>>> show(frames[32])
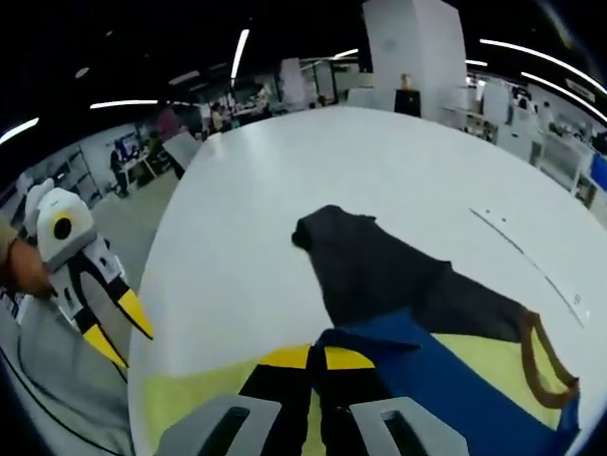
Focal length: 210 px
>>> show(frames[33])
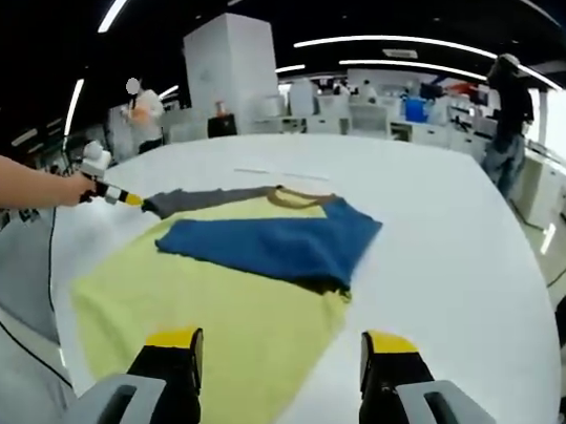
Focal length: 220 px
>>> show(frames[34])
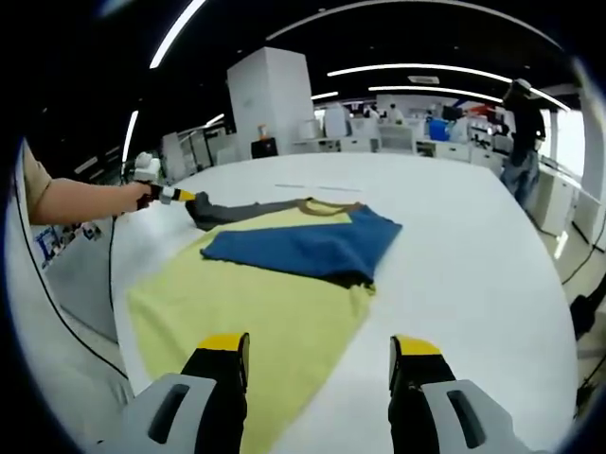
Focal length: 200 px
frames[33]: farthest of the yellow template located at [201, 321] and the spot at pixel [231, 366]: yellow template located at [201, 321]
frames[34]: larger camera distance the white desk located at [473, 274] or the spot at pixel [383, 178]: spot at pixel [383, 178]
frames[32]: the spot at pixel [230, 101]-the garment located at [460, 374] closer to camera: garment located at [460, 374]
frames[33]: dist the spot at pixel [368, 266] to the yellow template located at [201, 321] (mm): 189
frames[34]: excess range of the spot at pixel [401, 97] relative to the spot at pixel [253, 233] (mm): 4315
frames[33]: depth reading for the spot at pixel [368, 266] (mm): 235
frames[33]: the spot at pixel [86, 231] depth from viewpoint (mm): 399
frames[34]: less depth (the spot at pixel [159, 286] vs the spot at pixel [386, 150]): spot at pixel [159, 286]
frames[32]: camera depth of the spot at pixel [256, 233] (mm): 317
